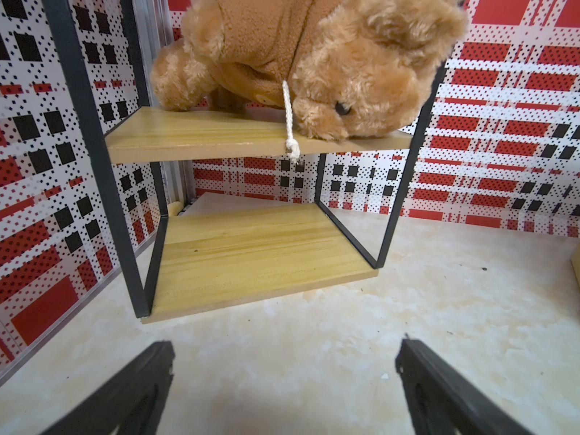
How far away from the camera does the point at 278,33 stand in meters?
0.20

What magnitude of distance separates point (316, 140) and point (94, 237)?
342 mm

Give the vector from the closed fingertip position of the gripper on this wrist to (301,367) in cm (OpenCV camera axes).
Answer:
(1.3, 8.2, 13.5)

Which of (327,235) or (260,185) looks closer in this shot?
(327,235)

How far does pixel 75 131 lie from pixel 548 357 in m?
0.58

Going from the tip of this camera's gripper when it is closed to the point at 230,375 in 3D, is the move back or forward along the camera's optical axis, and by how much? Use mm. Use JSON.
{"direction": "forward", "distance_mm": 124}

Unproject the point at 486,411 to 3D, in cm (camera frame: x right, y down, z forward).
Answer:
(4.8, 4.5, 6.2)

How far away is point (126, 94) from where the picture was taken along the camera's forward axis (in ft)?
1.21

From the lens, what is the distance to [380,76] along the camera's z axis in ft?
0.58

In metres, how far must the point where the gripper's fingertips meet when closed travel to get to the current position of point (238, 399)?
0.15

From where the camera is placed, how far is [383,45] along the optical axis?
6.64 inches

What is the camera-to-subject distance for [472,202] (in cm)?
51.1

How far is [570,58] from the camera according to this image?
37.9 centimetres

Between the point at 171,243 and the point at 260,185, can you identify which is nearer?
the point at 171,243

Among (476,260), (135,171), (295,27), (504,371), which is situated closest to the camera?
(295,27)

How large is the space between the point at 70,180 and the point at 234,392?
0.31 m

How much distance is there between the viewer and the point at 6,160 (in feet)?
0.76

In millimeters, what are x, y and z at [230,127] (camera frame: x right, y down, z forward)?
(-61, -85, 246)

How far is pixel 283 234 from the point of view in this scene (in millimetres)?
393

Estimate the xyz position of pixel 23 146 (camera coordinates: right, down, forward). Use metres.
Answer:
(-0.275, -0.069, 0.245)

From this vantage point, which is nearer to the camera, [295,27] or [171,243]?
[295,27]

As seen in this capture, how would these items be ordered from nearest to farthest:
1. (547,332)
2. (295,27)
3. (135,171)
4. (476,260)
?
(295,27) < (547,332) < (476,260) < (135,171)

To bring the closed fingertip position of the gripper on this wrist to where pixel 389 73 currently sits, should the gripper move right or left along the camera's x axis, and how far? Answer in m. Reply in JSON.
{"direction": "right", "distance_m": 0.072}

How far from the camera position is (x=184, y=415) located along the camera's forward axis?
0.19 meters

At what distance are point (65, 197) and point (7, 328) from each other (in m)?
0.14

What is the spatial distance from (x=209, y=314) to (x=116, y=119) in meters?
0.30

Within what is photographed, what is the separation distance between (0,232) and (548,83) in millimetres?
751
